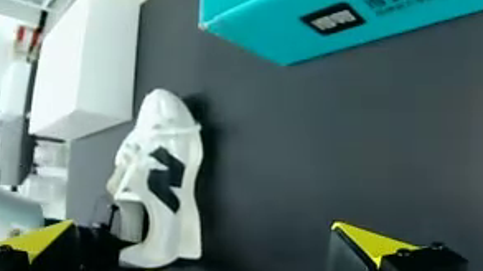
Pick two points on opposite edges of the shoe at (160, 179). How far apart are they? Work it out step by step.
True size: about 12.9 cm
Edge pixels: (109, 178), (195, 180)
Size in the image = sqrt((195 - 109)^2 + (180 - 178)^2) = 86 px
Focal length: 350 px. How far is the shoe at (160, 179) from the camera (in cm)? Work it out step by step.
Depth = focal length * true size / size in the image = 350 * 12.9 / 86 = 52.5 cm
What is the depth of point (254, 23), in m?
0.362
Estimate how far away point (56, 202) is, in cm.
316.5
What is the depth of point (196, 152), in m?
0.538
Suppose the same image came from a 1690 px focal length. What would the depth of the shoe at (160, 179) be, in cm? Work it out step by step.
Depth = focal length * true size / size in the image = 1690 * 12.9 / 86 = 253.5 cm
